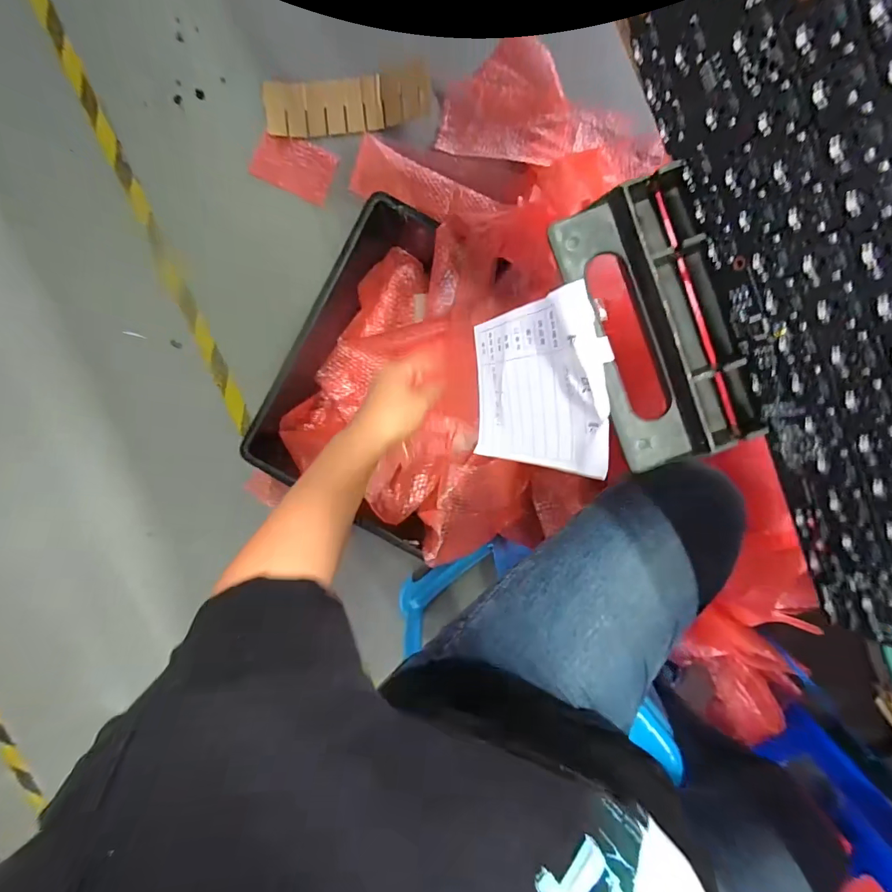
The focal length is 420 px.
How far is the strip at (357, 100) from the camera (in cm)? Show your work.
Opposite edges: (264, 114), (433, 93)
Actual size ~ 37.1 cm
Size in the image = sqrt((433 - 264)**2 + (114 - 93)**2) = 170 px
Depth = focal length * actual size / size in the image = 420 * 37.1 / 170 = 91.7 cm
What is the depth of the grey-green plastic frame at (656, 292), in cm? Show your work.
Opposite edges: (612, 189), (700, 456)
Actual size ~ 14.6 cm
Size in the image = sqrt((700 - 612)**2 + (456 - 189)**2) = 281 px
Depth = focal length * actual size / size in the image = 420 * 14.6 / 281 = 21.8 cm
